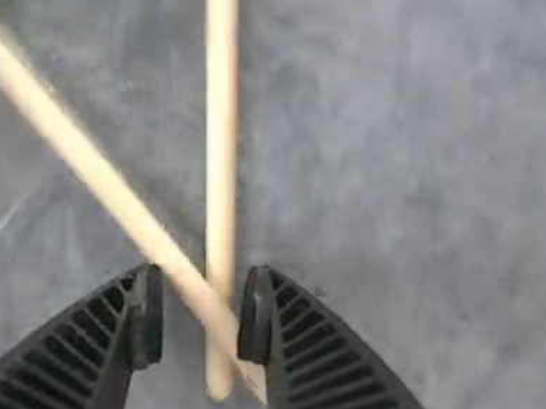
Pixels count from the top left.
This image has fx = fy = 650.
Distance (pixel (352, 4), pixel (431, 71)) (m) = 0.02
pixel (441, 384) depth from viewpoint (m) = 0.15
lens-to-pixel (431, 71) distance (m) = 0.13
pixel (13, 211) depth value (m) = 0.13
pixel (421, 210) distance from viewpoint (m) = 0.14
